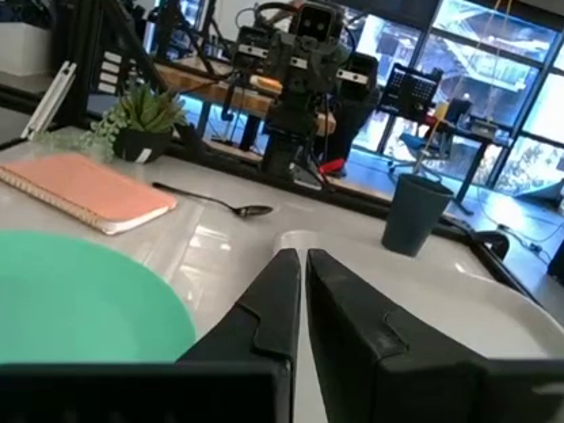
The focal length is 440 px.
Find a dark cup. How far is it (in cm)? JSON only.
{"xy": [423, 198], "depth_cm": 59.8}
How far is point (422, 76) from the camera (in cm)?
387.9
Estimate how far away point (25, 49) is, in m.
3.137
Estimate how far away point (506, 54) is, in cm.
415.7
